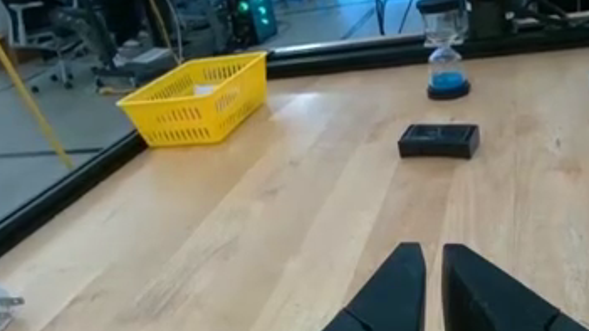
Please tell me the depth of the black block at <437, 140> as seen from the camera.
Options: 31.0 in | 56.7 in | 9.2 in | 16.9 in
16.9 in

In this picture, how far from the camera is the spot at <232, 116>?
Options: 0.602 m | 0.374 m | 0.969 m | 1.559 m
0.602 m

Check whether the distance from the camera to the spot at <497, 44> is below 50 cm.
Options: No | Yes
No

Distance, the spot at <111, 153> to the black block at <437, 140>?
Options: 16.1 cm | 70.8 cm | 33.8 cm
33.8 cm

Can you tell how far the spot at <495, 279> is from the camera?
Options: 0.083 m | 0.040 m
0.083 m

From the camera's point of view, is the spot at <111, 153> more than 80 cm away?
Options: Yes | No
No

